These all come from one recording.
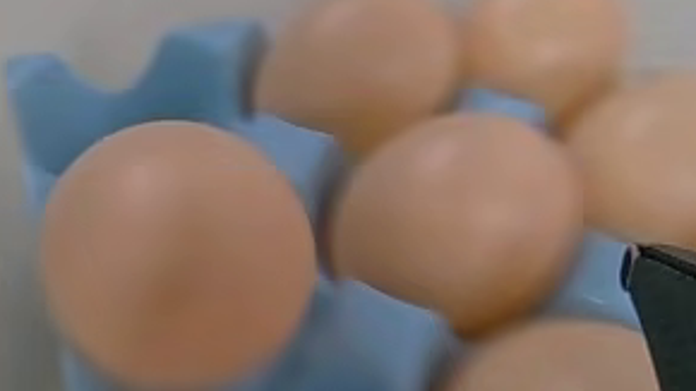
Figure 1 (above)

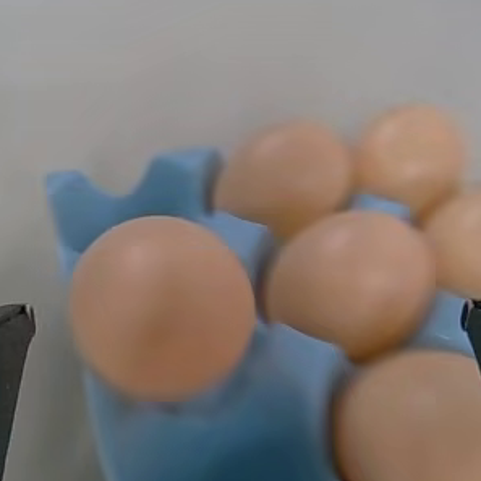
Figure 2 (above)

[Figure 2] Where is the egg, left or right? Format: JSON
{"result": "left"}
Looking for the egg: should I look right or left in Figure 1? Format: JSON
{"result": "left"}
